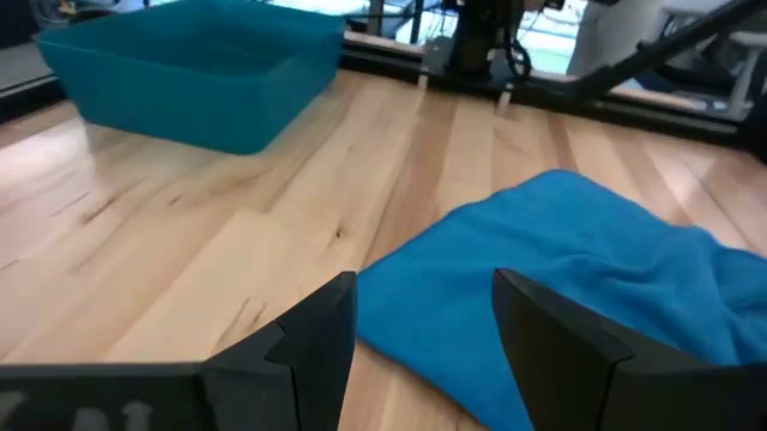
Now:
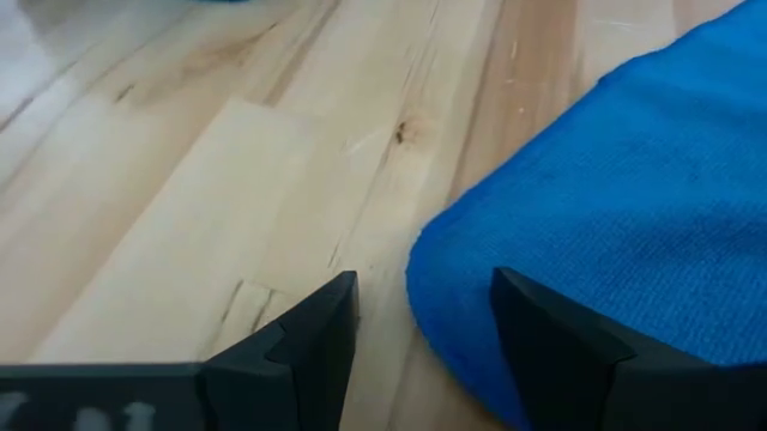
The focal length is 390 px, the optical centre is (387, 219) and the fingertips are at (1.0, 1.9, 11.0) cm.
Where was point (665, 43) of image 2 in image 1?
[484, 197]
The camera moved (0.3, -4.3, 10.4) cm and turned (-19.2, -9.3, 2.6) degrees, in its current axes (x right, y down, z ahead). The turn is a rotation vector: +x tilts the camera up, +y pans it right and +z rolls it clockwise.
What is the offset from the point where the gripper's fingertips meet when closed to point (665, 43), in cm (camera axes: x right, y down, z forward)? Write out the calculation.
Same point in image 1: (484, 197)
Lens distortion: small
Corrected for the turn = (484, 197) rotated by (19.2, 9.3, -2.6) degrees = (562, 45)
Parallax in x = 562 - 665 = -103 px
Pixels from centre = 562 - 387 = 175 px
Depth = (focal length × move right - pixels from centre × move ahead) / parallax = (390 × 0.3 - 175 × 10.4) / (-103) = (117 - 1820) / (-103) = -1703 / (-103) = 16.5 cm
Right of the camera ≈ 12.0 cm
Down from the camera ≈ -7.6 cm
Offset = (right, down, depth) - fingertips = (12.0, -7.6, 16.5) - (1.0, 1.9, 11.0) = (11.0, -9.5, 5.5) cm
Between the fingers? no
